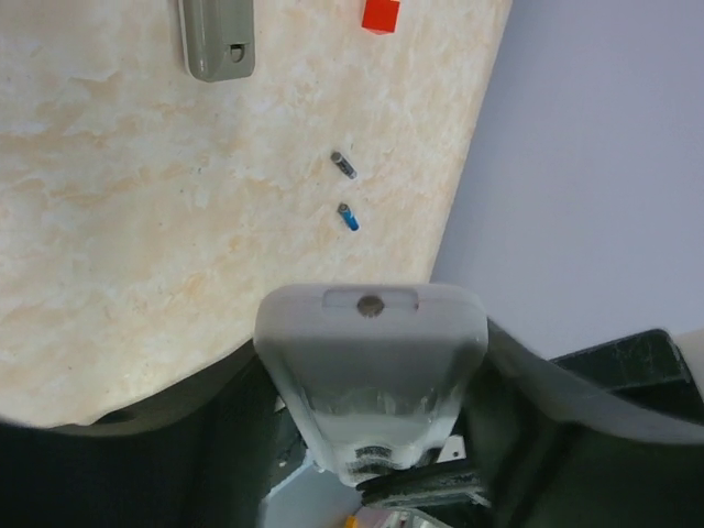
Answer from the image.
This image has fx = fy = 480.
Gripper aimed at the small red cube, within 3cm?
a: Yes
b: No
b

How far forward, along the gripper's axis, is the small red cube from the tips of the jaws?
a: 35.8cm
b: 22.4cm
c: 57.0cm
a

